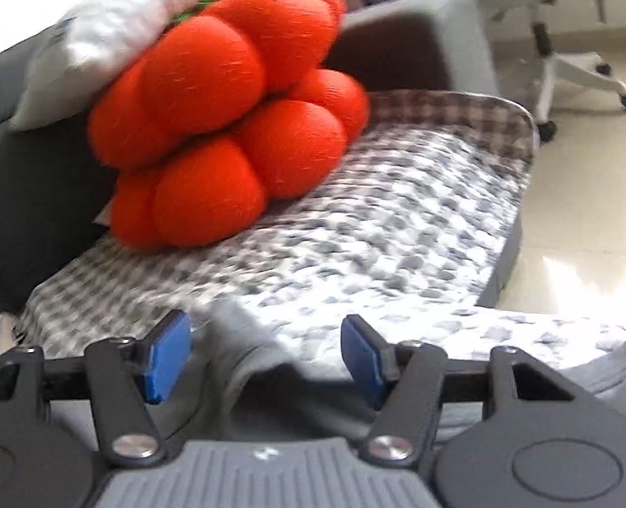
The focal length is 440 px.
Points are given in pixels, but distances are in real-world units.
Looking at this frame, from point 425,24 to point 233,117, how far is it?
0.27 meters

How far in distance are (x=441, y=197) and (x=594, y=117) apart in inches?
40.50

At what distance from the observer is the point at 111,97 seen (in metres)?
0.42

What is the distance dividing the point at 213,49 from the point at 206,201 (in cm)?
15.4

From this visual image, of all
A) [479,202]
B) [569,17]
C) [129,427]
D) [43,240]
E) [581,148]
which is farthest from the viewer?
[569,17]

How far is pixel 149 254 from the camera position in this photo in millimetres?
516

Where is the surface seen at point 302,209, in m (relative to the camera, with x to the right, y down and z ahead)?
(-0.011, -0.048, 0.462)

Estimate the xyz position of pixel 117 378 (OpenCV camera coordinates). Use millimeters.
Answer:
(-37, 25, 75)

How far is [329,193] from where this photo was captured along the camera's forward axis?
0.47 m

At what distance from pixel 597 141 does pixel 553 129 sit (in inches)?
5.46

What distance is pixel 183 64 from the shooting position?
37.9 cm

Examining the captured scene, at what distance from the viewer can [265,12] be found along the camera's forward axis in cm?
39.5

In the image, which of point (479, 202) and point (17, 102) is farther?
point (17, 102)

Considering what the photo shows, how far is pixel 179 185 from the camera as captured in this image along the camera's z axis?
44.0 cm

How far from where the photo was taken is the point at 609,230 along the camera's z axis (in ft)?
2.46

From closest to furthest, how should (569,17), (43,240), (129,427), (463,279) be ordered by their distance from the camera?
1. (129,427)
2. (463,279)
3. (43,240)
4. (569,17)

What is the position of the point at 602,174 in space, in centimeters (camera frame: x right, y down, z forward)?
(72.3, -17.5, 88.4)

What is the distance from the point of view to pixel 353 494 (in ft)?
0.16

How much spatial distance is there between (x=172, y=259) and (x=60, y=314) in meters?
0.17

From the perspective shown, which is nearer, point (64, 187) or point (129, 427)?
point (129, 427)

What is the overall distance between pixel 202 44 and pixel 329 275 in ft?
0.83

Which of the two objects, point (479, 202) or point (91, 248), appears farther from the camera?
point (91, 248)

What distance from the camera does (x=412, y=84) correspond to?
0.54 m
